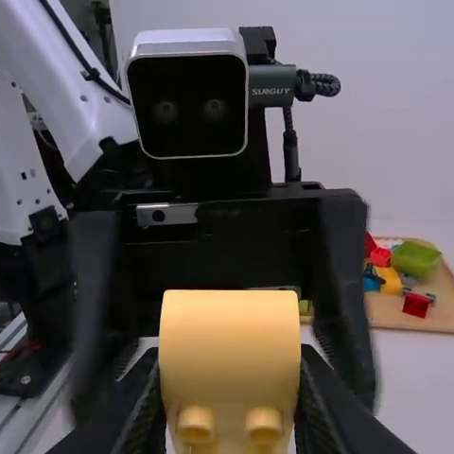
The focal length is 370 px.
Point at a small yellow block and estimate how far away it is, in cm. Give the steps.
Location: (392, 288)
Edge pixels: (385, 267), (393, 295)
Span in the image = √((393 - 385)² + (295 - 267)²) = 29 px
Physical span ≈ 5.0 cm
Depth = focal length × physical span / span in the image = 370 × 5.0 / 29 = 63.8 cm
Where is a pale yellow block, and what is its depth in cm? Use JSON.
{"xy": [229, 342], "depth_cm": 8.1}
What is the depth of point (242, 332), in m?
0.082
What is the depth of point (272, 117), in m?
0.803
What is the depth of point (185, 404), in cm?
8.5
